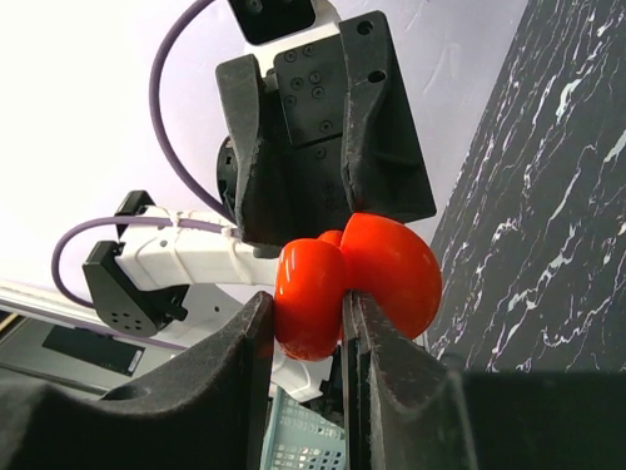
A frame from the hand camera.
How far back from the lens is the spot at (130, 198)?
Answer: About 18 inches
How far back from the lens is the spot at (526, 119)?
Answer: About 21 inches
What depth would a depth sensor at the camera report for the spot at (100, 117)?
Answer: About 32 inches
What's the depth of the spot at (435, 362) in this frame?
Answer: About 3 inches
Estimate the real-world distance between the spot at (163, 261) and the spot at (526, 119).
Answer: About 16 inches
